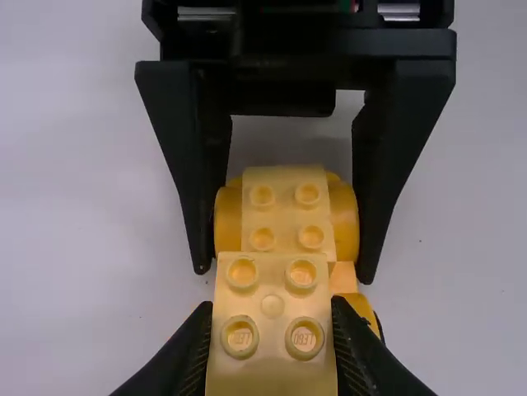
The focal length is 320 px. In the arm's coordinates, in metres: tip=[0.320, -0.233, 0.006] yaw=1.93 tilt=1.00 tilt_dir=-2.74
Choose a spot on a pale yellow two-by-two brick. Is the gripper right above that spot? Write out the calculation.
Pale yellow two-by-two brick: pixel (272, 298)
Spot straight below the gripper: (272, 318)
Gap right in the picture ≈ 0.000 m
Gap up in the picture ≈ 0.003 m
Picture right, in the arm's axes = (cos(yaw), sin(yaw)) = (cos(1.93), sin(1.93)) = (-0.352, 0.936)
Picture up, in the arm's axes = (-sin(yaw), cos(yaw)) = (-0.936, -0.352)
Move = gap right × picture right + gap up × picture up = 0.000 × (-0.352, 0.936) + 0.003 × (-0.936, -0.352) = (-0.003, -0.001) m
New position = tip + move = (0.320, -0.233) + (-0.003, -0.001) = (0.317, -0.234) m
Distance to move = √((-0.003)² + (-0.001)²) = 0.003 m
Lined up (within 0.02 m)? 0.003 < 0.02, so yes
